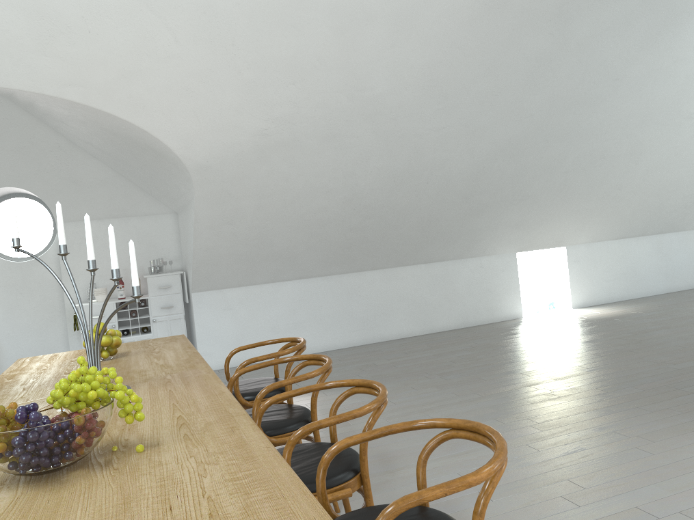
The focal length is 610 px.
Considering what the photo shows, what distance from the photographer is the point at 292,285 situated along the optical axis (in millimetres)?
7273

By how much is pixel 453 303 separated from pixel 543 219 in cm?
159

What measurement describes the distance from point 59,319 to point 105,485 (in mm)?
6365

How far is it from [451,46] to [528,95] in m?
1.19

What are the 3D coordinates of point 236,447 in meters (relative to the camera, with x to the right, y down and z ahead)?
(-0.30, 0.51, 1.65)

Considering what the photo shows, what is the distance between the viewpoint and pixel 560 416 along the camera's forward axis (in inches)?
161

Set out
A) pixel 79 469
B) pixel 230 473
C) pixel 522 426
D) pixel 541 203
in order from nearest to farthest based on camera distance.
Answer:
pixel 230 473
pixel 79 469
pixel 522 426
pixel 541 203

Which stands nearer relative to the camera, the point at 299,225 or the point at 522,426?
the point at 522,426

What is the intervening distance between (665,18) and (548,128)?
4.67ft

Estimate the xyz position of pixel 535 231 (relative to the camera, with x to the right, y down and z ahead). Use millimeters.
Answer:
(2494, -382, 8035)

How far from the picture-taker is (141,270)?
7.37 metres

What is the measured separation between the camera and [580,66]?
5.70 m

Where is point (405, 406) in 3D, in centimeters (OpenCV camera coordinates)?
(45, 113, 471)

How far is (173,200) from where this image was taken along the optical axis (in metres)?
6.75

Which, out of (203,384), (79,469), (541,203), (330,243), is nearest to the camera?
(79,469)

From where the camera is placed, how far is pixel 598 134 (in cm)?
667

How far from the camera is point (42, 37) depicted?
397 centimetres

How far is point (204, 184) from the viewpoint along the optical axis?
217 inches

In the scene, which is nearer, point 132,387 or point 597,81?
point 132,387

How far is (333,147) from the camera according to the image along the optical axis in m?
5.61

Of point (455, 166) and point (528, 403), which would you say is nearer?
point (528, 403)

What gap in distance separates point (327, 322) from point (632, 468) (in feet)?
15.1

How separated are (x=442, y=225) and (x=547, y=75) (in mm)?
2207
